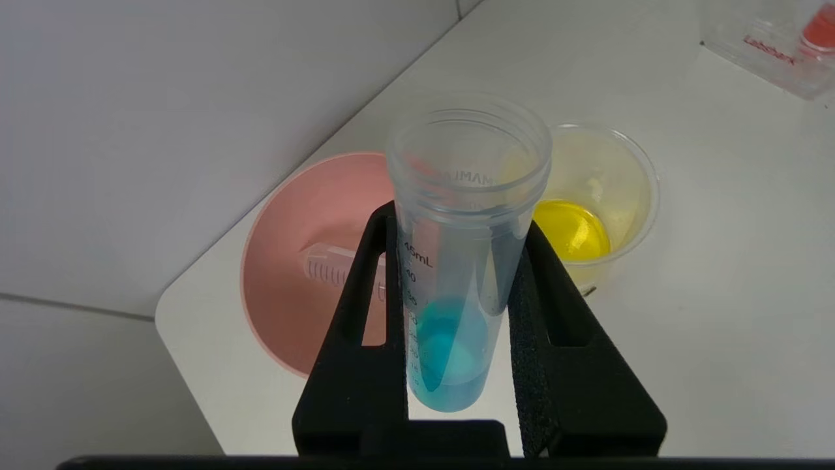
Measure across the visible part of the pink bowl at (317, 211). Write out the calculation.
Real size ≈ 13.6 cm
Opposite edges: (260, 343), (350, 153)
Size in pixels = √((350 - 260)² + (343 - 153)²) = 210 px
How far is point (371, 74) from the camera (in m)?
0.365
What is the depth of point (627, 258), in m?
0.301
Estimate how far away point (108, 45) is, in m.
0.218
